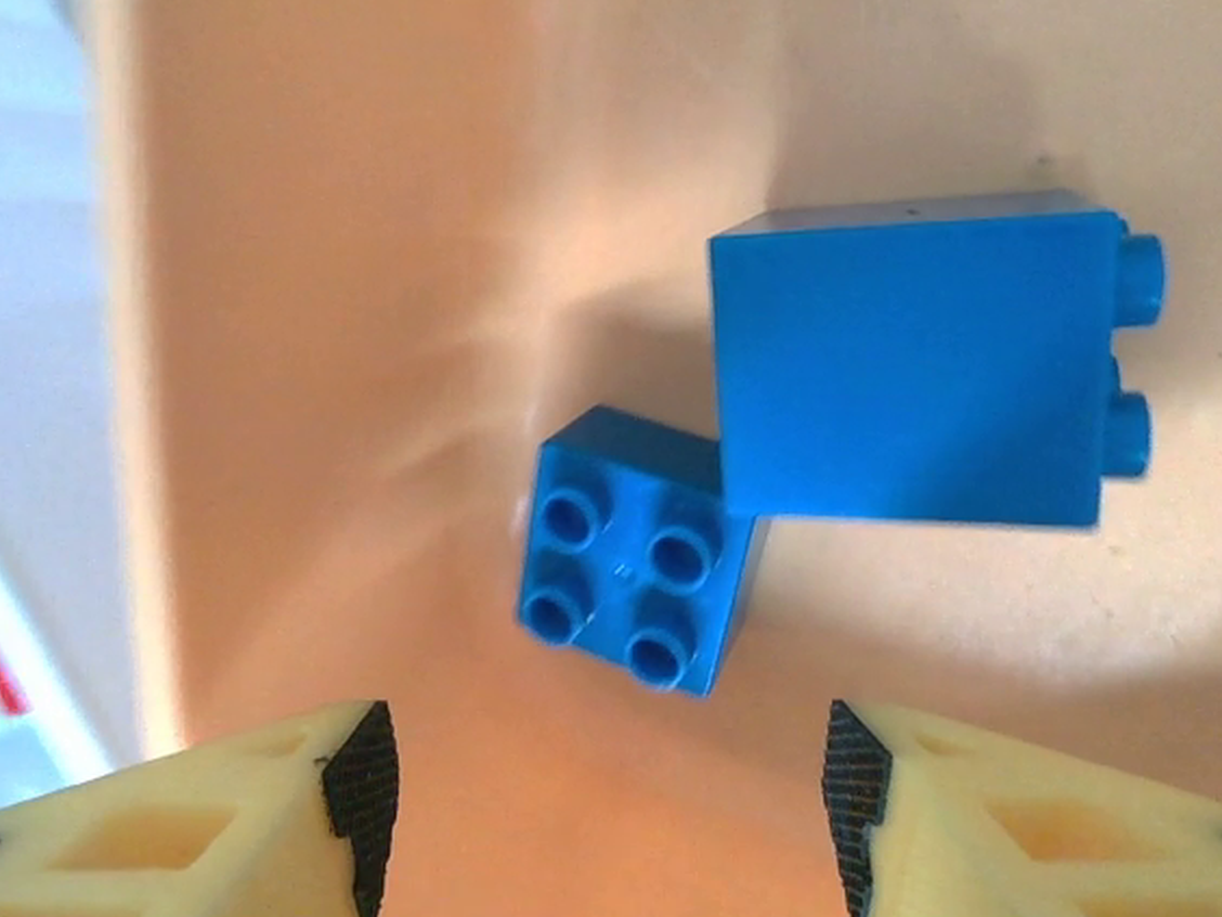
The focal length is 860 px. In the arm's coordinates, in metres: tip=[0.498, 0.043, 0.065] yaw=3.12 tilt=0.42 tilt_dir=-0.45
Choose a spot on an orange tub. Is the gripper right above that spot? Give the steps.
Orange tub: pixel (304, 217)
Going straight down, the gripper lands at: (684, 626)
Error right in the image ≈ -0.037 m
Error up in the image ≈ 0.055 m
Image right, in the arm's axes = (cos(yaw), sin(yaw)) = (cos(3.12), sin(3.12)) = (-1.000, 0.022)
Image up, in the arm's axes = (-sin(yaw), cos(yaw)) = (-0.022, -1.000)
Move = error right × image right + error up × image up = -0.037 × (-1.000, 0.022) + 0.055 × (-0.022, -1.000) = (0.036, -0.056) m
Target = tip + move = (0.498, 0.043) + (0.036, -0.056) = (0.534, -0.013) m
Distance to move = √(0.036² + (-0.056)²) = 0.067 m
Lined up (within 0.02 m)? 0.067 ≥ 0.02, so no
